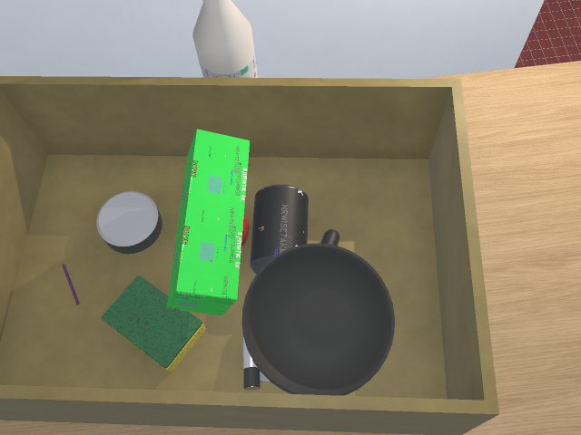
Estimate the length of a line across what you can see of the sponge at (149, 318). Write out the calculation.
Real span ≈ 11.5 cm
Endpoints: (120, 296), (189, 350)
Span in the image = √((189 - 120)² + (350 - 296)²) = 88 px
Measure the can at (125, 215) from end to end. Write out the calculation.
Real span ≈ 8.8 cm
Endpoints: (115, 195), (143, 250)
Span in the image = √((143 - 115)² + (250 - 195)²) = 62 px
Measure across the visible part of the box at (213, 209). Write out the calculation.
Real span ≈ 21.6 cm
Endpoints: (200, 312), (224, 135)
Span in the image = √((224 - 200)² + (312 - 135)²) = 179 px
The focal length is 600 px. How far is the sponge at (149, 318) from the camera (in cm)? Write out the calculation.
Depth = focal length × real span / span in the image = 600 × 11.5 / 88 = 78.4 cm
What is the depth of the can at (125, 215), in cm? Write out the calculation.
Depth = focal length × real span / span in the image = 600 × 8.8 / 62 = 85.2 cm
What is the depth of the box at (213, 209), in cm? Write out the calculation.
Depth = focal length × real span / span in the image = 600 × 21.6 / 179 = 72.4 cm
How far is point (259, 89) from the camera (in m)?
0.755
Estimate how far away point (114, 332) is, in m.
0.785
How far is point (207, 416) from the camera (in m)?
0.647
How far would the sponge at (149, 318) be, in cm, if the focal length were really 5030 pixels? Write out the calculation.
Depth = focal length × real span / span in the image = 5030 × 11.5 / 88 = 657.3 cm
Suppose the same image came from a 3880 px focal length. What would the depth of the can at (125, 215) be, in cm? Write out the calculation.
Depth = focal length × real span / span in the image = 3880 × 8.8 / 62 = 550.7 cm
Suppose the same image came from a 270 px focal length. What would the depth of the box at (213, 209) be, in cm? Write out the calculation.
Depth = focal length × real span / span in the image = 270 × 21.6 / 179 = 32.6 cm
